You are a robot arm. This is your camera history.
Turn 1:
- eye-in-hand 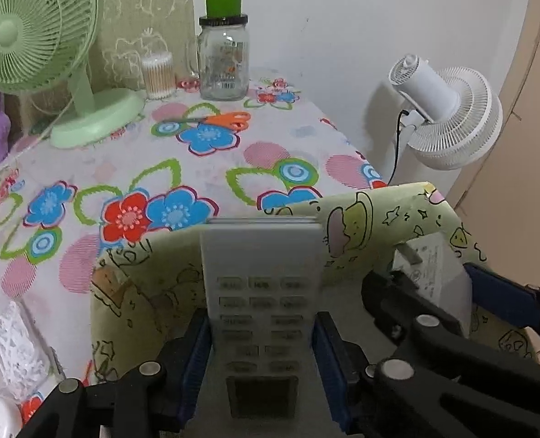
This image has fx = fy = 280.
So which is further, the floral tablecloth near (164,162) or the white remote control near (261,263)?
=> The floral tablecloth is the farther one.
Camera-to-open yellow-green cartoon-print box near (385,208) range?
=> Looks like 0.16 m.
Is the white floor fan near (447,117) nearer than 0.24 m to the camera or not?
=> no
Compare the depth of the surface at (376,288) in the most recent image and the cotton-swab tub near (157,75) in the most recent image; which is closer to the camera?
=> Looks like the surface at (376,288) in the most recent image.
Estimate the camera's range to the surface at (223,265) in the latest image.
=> Depth: 0.09 m.
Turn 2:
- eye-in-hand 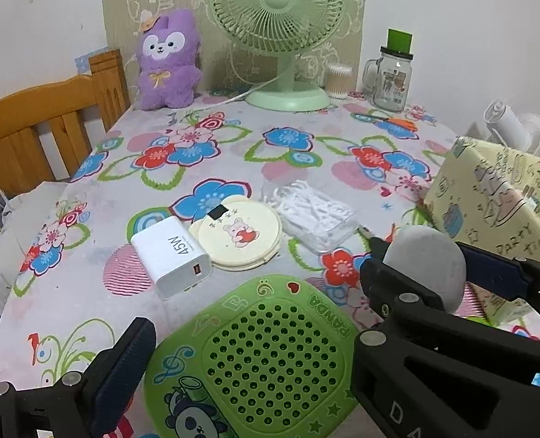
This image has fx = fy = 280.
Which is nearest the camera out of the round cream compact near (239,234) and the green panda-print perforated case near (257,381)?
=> I'd say the green panda-print perforated case.
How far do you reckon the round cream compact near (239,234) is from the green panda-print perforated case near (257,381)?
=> My estimate is 0.15 m.
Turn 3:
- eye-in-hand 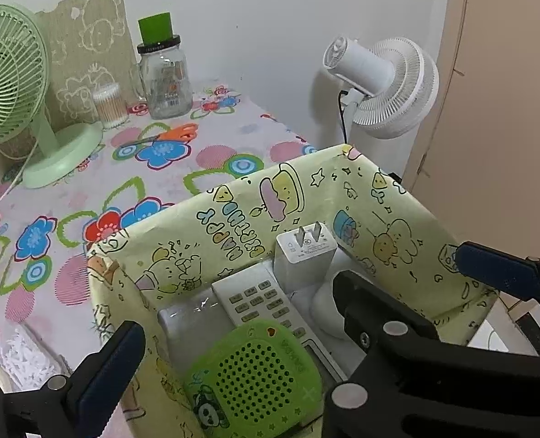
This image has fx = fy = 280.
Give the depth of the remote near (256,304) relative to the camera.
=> 0.19 m from the camera.
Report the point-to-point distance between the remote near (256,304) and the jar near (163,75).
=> Roughly 0.40 m.
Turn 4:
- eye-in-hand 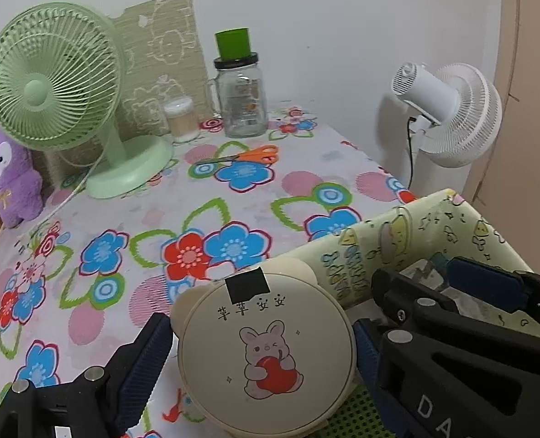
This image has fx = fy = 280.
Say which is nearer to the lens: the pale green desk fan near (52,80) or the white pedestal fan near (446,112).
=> The pale green desk fan is nearer the lens.
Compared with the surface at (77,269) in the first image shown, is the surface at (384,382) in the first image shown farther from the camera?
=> no
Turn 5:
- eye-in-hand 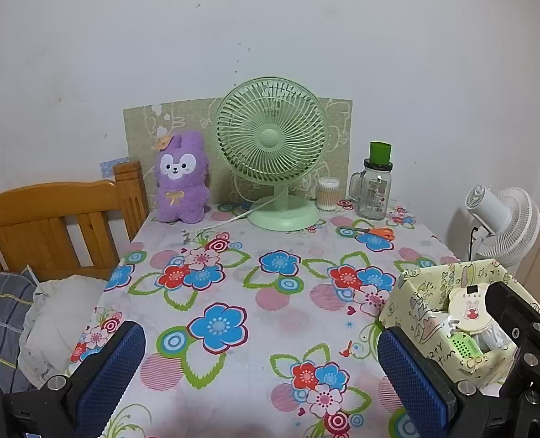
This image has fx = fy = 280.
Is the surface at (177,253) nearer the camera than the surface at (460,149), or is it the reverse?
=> The surface at (177,253) is closest.
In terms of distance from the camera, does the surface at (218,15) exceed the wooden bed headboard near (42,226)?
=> no
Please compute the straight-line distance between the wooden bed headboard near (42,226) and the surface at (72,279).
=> Estimated: 0.31 m.
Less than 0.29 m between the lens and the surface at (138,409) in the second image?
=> yes
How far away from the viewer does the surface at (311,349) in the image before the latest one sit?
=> About 0.10 m from the camera.
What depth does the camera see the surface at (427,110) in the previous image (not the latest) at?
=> Estimated at 0.56 m.
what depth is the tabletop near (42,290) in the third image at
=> Its depth is about 0.22 m.
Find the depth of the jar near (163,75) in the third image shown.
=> About 0.40 m.
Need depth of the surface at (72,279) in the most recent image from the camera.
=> Close to 0.54 m.
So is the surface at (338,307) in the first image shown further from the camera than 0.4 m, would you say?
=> no
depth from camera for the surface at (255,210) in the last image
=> The surface at (255,210) in the last image sits about 0.67 m away.
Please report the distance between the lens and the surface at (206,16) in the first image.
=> 0.34 m.
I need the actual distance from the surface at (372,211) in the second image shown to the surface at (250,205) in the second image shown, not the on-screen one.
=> 0.13 m or so.
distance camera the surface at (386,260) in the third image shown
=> Depth: 0.20 m.
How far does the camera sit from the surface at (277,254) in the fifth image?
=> I'd say 0.54 m.
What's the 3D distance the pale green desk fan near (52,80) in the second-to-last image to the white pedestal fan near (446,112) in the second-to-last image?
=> Estimated: 0.75 m.
